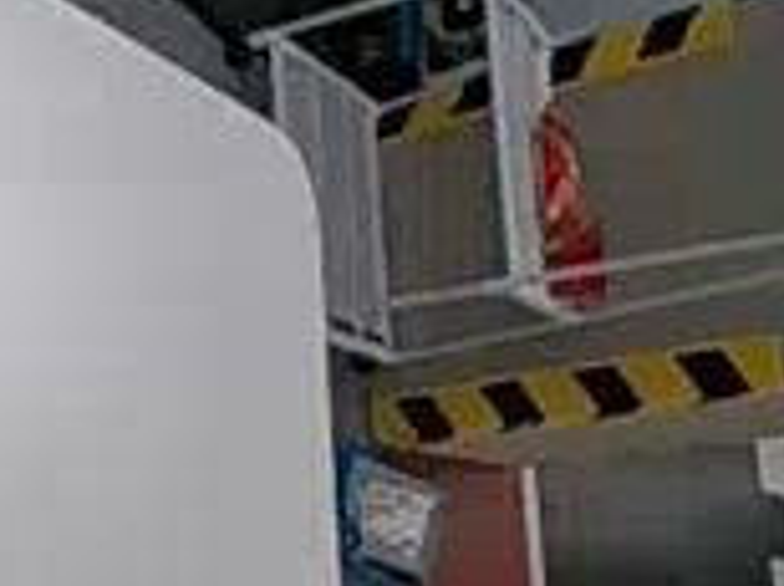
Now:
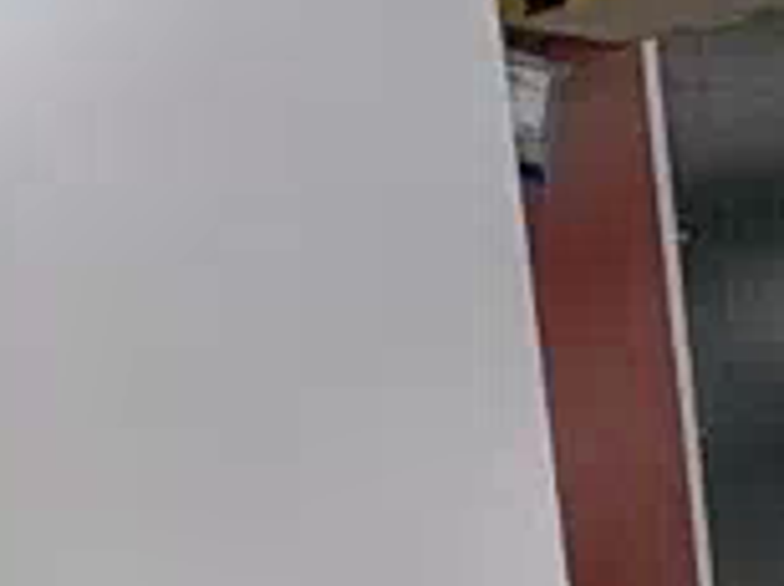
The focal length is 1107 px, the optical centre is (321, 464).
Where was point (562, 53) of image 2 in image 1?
[448, 475]
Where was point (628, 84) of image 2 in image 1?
[508, 502]
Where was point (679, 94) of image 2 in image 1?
[554, 513]
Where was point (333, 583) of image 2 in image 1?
out of view
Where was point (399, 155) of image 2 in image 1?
out of view
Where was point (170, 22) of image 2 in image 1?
out of view
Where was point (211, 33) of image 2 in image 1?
out of view
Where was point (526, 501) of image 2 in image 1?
out of view
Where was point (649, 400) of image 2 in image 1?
out of view
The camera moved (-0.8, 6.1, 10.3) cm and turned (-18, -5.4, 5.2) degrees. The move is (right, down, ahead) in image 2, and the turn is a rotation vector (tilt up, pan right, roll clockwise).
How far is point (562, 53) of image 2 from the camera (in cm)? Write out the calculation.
Same point in image 1: (448, 475)
Lens distortion: small
Corrected for the turn = (448, 475) rotated by (18, 5.4, -5.2) degrees = (549, 96)
Parallax in y = 96 − 53 = 43 px
Pixels from centre = 96 − 464 = -368 px
Depth = (focal length × move down − pixels from centre × move ahead) / parallax = (1107 × 6.1 − (-368) × 10.3) / 43 = (6752.7 − (-3790.4)) / 43 = 10543.1 / 43 = 245.2 cm
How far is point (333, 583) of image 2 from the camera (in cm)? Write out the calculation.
Same point in image 1: out of view, so can't triangulate
Depth ≈ 33.9 cm
